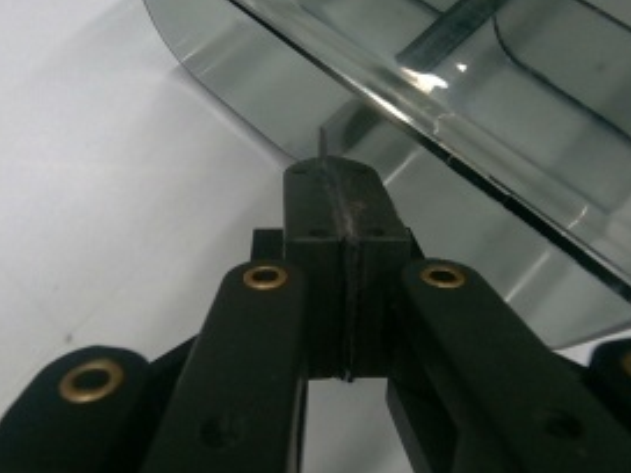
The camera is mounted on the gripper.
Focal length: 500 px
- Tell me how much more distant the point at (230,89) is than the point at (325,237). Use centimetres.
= 5.3
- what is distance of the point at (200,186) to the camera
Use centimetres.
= 12.5
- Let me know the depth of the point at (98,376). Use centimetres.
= 6.0
